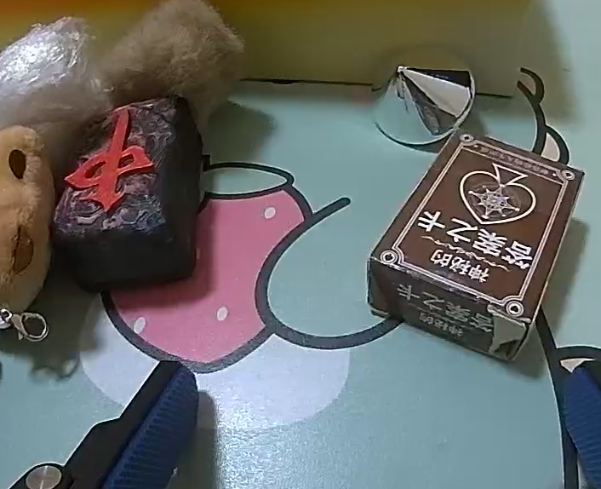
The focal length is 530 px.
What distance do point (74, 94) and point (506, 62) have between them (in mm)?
143

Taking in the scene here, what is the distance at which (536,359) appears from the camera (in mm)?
118

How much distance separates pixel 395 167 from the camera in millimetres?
164

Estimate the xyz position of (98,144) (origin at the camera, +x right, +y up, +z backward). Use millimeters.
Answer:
(-61, 29, -146)

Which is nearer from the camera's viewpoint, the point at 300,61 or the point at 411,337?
the point at 411,337

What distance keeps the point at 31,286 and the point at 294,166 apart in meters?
0.090

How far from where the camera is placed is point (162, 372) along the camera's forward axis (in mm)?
110

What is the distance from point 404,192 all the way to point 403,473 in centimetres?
8.4

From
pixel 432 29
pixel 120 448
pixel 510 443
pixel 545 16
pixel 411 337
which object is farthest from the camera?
pixel 545 16

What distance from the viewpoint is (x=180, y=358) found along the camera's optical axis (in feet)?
0.433

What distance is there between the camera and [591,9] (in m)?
0.222

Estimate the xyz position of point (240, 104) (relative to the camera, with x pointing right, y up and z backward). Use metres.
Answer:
(-0.024, 0.053, -0.194)

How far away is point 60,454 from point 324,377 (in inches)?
2.85

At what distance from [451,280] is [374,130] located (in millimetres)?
80

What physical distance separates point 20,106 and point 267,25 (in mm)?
90

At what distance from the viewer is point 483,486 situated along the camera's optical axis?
10.2 cm

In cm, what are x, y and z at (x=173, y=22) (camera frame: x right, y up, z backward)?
(-4.4, 7.3, -16.0)

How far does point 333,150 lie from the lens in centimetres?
17.2

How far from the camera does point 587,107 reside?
0.174 m

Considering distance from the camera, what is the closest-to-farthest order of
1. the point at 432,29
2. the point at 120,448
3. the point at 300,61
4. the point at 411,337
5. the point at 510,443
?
the point at 120,448, the point at 510,443, the point at 411,337, the point at 432,29, the point at 300,61

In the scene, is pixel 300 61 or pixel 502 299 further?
pixel 300 61

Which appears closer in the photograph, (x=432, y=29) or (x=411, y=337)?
(x=411, y=337)

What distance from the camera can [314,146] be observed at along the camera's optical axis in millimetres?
175
